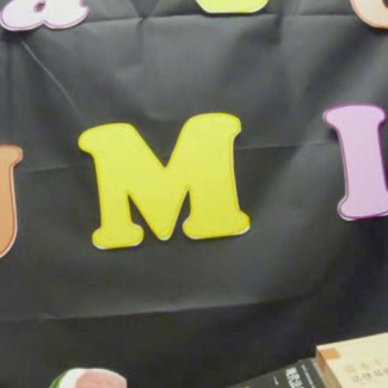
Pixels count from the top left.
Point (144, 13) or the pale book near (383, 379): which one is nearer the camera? Pretty sure it's the pale book near (383, 379).
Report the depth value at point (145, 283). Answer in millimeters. Somewhere near 839 millimeters.
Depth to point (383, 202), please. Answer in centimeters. Its depth is about 86.4 centimeters.
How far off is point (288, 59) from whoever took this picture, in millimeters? Somewhere near 860 millimeters.
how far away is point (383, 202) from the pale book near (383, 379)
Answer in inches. The distance is about 19.8 inches.
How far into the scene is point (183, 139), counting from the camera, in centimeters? I'd estimate 84.9 centimeters.
